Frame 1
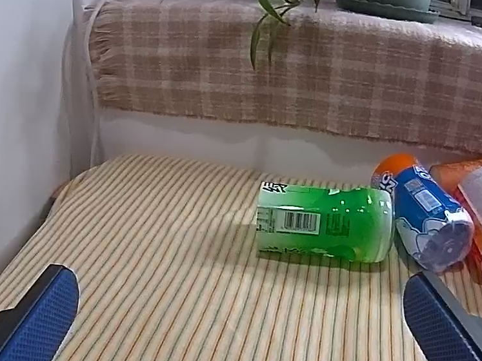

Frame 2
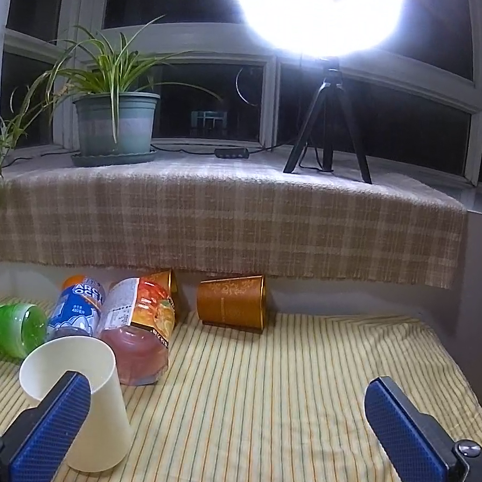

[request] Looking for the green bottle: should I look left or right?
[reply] left
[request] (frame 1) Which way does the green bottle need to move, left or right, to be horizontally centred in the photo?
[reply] left
